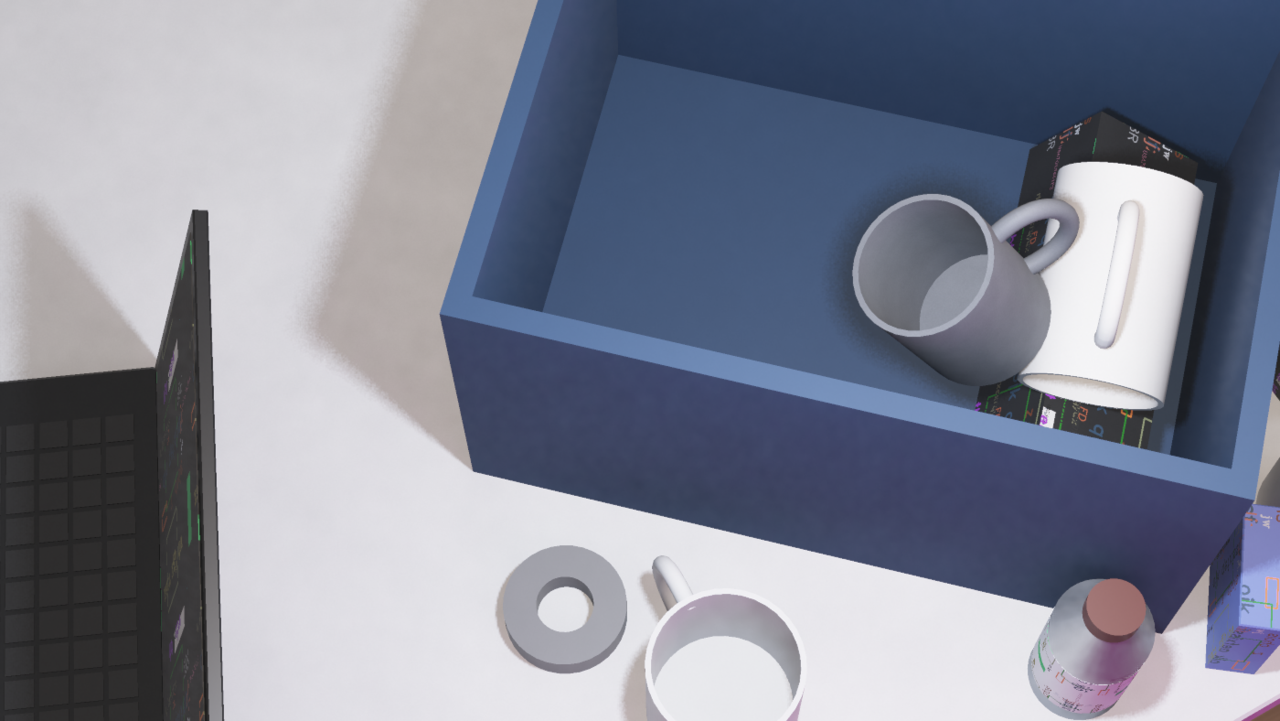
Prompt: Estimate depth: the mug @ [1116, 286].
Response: Approx. 3.8 feet

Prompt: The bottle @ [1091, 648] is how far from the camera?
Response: Approx. 3.9 feet

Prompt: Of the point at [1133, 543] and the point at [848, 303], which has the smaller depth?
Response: The point at [1133, 543]

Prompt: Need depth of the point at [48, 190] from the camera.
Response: Approx. 4.6 feet

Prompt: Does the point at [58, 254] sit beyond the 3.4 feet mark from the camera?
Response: Yes

